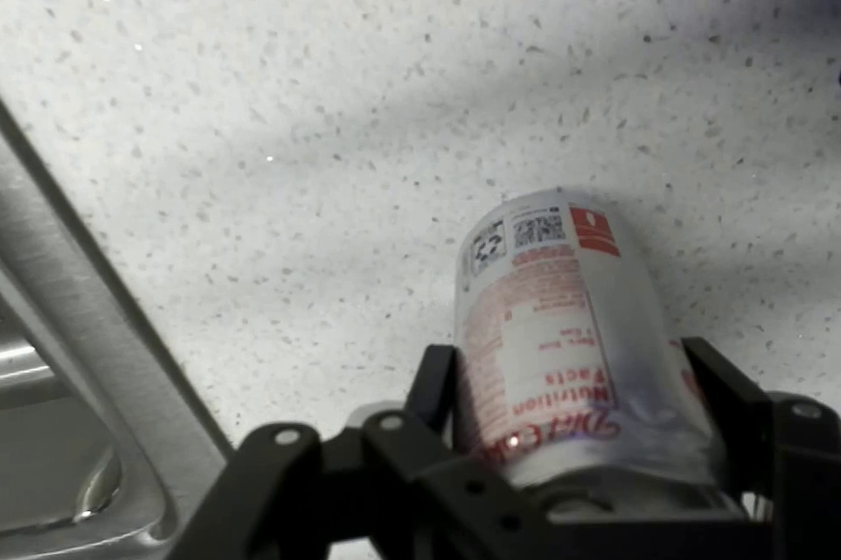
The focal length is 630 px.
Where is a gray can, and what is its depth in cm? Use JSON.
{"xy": [545, 322], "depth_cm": 14.4}
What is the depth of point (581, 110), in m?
0.177
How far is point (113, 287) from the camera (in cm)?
21.3
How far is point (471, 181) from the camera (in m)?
0.189
